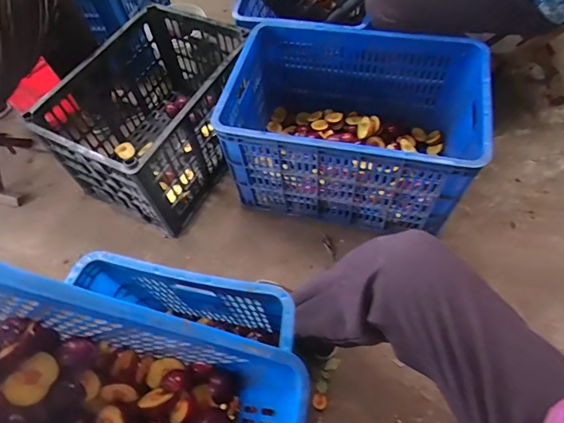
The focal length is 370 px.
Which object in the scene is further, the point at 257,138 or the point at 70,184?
the point at 70,184

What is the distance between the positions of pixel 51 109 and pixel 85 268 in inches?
19.50

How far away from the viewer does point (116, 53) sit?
39.04 inches

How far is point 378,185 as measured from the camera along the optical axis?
808 millimetres

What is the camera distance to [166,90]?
120.8cm

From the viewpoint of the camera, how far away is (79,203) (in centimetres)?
106.4

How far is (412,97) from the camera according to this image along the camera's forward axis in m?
1.019

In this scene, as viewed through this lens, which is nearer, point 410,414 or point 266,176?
point 410,414

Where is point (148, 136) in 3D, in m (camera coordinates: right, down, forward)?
(-0.397, -0.223, 1.113)

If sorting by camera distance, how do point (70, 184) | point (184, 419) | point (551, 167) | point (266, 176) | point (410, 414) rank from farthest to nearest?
point (70, 184), point (551, 167), point (266, 176), point (410, 414), point (184, 419)

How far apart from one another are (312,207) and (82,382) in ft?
2.036

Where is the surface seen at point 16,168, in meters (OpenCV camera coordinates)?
(-0.785, -0.128, 1.107)

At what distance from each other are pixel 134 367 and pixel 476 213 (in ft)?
2.757

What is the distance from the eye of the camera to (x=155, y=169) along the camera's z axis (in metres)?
0.817

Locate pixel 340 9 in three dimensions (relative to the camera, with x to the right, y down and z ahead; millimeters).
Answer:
(169, -582, 1077)

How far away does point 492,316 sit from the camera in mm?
406

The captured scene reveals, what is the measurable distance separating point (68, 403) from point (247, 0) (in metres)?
1.059

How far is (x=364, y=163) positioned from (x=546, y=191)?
0.549 meters

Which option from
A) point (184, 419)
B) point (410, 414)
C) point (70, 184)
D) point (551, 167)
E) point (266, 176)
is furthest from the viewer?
point (70, 184)

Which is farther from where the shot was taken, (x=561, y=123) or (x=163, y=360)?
(x=561, y=123)

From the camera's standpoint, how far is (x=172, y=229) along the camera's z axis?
96.0 centimetres

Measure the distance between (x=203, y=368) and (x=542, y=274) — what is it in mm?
792

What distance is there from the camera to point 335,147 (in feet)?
2.340
